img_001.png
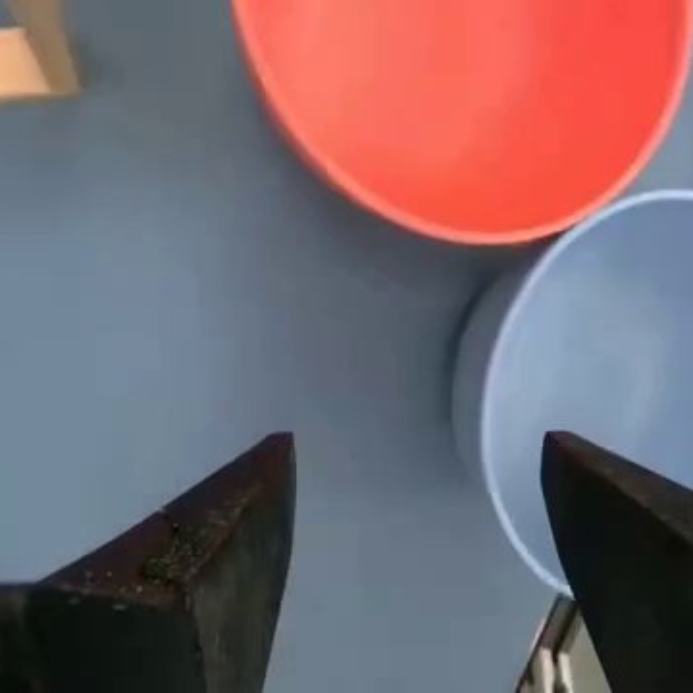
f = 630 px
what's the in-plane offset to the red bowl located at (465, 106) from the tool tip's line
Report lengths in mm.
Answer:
Jog 31 millimeters to the right and 63 millimeters up.
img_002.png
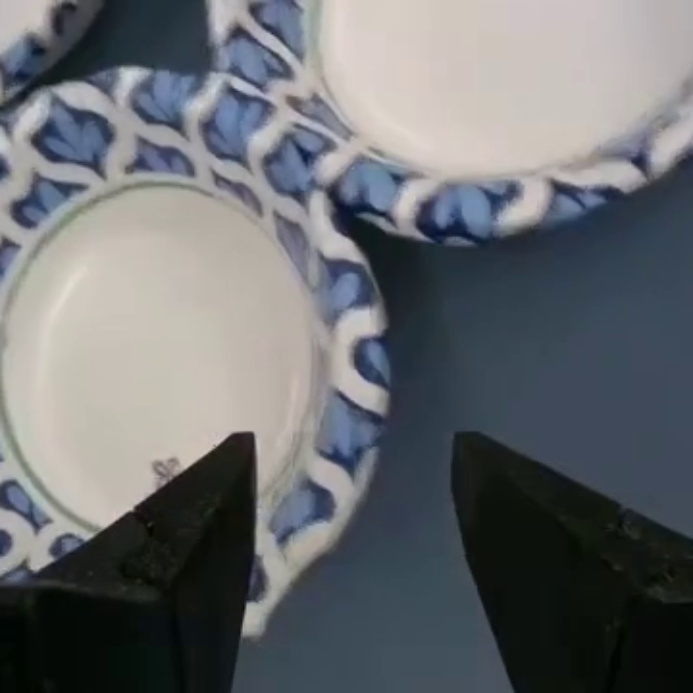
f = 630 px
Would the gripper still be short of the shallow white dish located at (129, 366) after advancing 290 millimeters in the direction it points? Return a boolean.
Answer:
false
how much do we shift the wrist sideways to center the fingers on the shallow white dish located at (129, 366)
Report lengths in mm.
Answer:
Just about 74 millimeters to the left.
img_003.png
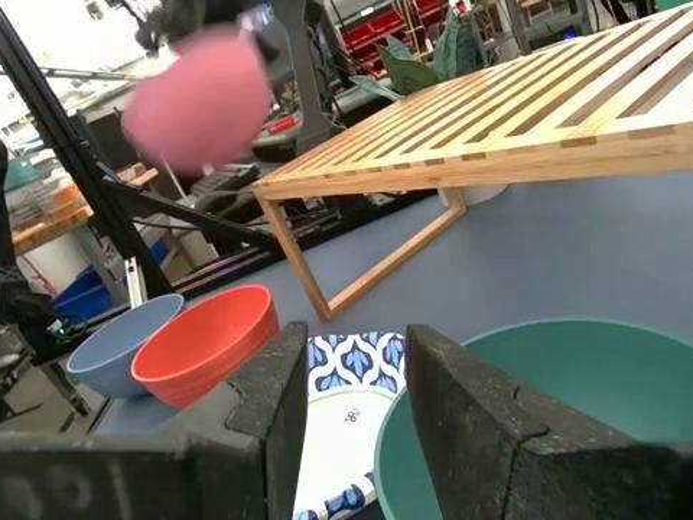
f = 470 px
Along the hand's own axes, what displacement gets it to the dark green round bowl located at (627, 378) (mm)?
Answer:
You'd move 147 millimeters to the right, 82 millimeters down and 102 millimeters forward.
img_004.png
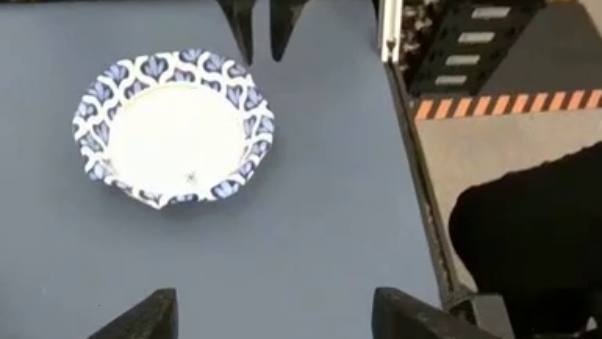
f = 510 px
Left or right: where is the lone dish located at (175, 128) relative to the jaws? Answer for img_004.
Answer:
Going by the photo, left.
